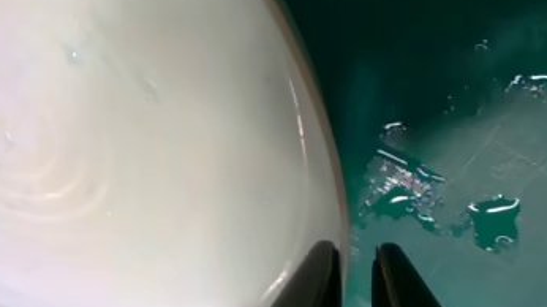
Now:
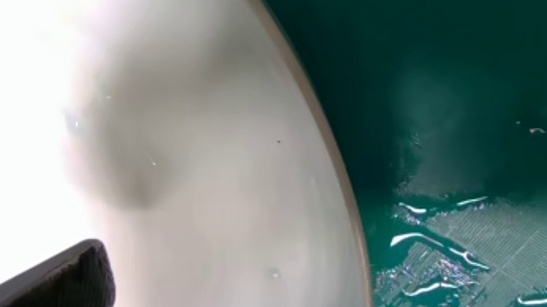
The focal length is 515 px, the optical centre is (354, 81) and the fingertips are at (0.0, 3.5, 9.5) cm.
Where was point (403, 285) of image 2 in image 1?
[367, 196]
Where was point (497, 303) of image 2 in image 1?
[453, 210]
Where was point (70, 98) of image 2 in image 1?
[66, 31]
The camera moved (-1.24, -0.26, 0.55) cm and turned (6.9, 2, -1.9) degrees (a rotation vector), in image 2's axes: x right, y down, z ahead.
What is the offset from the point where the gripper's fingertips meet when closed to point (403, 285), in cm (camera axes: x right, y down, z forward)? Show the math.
Match in image 1: (367, 196)
Lens distortion: small
Without the rotation = (367, 196) rotated by (-6.9, -2, 1.9) degrees = (344, 263)
Shift in x = 344 - 403 = -59 px
Pixels from centre = 344 - 354 = -10 px
Depth = (focal length * move right - pixels from centre * move ahead) / shift = (515 * (-1.24) - (-10) * 0.55) / (-59) = (-638.6 - (-5.5)) / (-59) = -633.1 / (-59) = 10.7 cm
Right of the camera = (x - centre x) * depth / focal length = (403 - 354) * 10.7 / 515 = 1.0 cm
Down from the camera = (y - centre y) * depth / focal length = (285 - 81) * 10.7 / 515 = 4.2 cm
Offset = (right, down, depth) - fingertips = (1.0, 4.2, 10.7) - (0.0, 3.5, 9.5) = (1.0, 0.7, 1.2) cm
Would the fingertips close on that exact spot? maybe
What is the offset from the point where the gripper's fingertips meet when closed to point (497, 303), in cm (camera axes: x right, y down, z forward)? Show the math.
Match in image 1: (453, 210)
Lens distortion: small
Without the rotation = (453, 210) rotated by (-6.9, -2, 1.9) degrees = (432, 280)
Shift in x = 432 - 497 = -65 px
Pixels from centre = 432 - 354 = 78 px
Depth = (focal length * move right - pixels from centre * move ahead) / shift = (515 * (-1.24) - 78 * 0.55) / (-65) = (-638.6 - 42.9) / (-65) = -681.5 / (-65) = 10.5 cm
Right of the camera = (x - centre x) * depth / focal length = (497 - 354) * 10.5 / 515 = 2.9 cm
Down from the camera = (y - centre y) * depth / focal length = (303 - 81) * 10.5 / 515 = 4.5 cm
Offset = (right, down, depth) - fingertips = (2.9, 4.5, 10.5) - (0.0, 3.5, 9.5) = (2.9, 1.0, 1.0) cm
Would the fingertips close on that exact spot? maybe
